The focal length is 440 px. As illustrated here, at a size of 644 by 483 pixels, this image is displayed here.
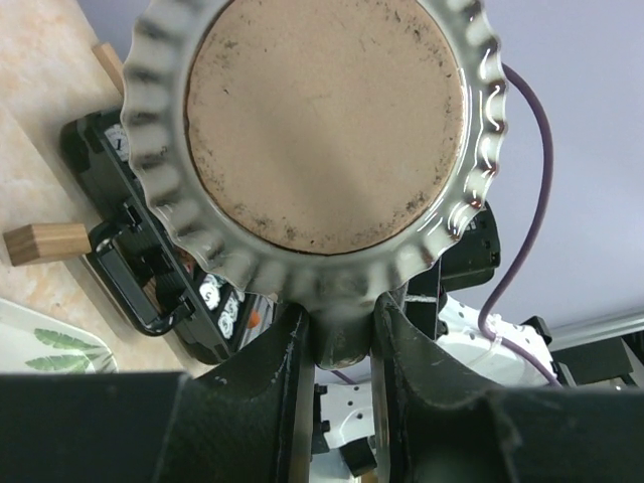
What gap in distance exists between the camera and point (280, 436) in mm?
71

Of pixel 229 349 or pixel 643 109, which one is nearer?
pixel 229 349

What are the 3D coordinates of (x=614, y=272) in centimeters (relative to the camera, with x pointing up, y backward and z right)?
(-5.8, -78.6, 55.1)

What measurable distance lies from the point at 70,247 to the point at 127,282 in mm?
71

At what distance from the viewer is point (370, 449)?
98.4cm

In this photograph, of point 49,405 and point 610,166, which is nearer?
point 49,405

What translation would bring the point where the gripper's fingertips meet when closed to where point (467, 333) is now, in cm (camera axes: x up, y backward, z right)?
(-6.7, -25.2, 12.9)

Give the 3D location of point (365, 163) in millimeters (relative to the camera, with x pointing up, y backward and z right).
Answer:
(18, -101, 10)

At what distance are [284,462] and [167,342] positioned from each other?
510 mm

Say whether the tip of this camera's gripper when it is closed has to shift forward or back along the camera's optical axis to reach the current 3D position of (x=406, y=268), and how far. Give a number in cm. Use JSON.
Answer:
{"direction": "back", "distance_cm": 3.9}

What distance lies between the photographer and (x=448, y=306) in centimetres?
40.3

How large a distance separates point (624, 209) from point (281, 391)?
848mm

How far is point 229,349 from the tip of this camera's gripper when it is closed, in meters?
0.459

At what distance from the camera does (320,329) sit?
0.403 feet

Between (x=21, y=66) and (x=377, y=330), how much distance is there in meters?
0.509

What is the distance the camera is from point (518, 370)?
43.5 cm

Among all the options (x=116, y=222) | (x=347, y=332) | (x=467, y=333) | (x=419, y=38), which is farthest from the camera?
(x=116, y=222)

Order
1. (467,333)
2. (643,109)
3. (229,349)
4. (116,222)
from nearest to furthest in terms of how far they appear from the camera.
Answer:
(467,333) → (116,222) → (229,349) → (643,109)

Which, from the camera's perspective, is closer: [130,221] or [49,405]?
[49,405]

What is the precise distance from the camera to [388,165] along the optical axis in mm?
102

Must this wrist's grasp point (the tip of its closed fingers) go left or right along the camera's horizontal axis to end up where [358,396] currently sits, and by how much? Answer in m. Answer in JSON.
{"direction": "right", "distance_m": 0.039}

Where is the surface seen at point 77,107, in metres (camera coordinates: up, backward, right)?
(0.157, -0.517, -0.284)

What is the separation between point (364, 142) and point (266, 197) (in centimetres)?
2.7

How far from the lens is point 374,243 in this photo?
0.107m

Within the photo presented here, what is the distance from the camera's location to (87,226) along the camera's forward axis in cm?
47.5

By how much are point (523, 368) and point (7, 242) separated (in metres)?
0.495

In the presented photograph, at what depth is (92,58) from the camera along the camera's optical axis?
57.0cm
